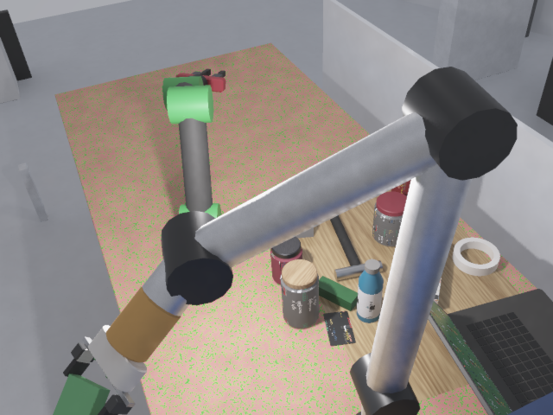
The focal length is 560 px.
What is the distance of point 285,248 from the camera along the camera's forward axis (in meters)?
1.25

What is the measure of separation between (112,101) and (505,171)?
132.4 centimetres

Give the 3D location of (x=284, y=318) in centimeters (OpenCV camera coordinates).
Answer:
(1.8, 23.9, 121.6)

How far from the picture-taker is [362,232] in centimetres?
142.6

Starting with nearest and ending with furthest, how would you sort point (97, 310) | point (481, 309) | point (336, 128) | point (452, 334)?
point (452, 334) < point (481, 309) < point (336, 128) < point (97, 310)

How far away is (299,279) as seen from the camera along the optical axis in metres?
1.13

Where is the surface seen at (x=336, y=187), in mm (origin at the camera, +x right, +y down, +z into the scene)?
(65, -22, 610)

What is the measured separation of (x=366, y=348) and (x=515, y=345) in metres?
0.30

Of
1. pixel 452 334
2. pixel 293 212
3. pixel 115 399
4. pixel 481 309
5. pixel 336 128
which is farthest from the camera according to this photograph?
pixel 336 128

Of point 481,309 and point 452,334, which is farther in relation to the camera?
point 481,309

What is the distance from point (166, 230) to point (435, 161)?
13.89 inches

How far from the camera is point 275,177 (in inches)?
63.66

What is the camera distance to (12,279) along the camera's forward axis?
253.0 centimetres

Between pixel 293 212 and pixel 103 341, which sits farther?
pixel 103 341

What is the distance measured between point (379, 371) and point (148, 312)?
35.0 centimetres

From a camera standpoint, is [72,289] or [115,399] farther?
[72,289]

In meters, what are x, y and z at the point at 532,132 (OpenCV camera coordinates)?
(0.670, -0.195, 1.476)

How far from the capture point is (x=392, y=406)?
83.9 centimetres

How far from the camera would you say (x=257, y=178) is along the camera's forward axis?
161.8 centimetres

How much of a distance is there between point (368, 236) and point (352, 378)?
557mm

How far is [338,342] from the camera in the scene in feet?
3.85

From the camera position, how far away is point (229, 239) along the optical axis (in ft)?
2.19

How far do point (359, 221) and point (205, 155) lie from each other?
46.5 centimetres
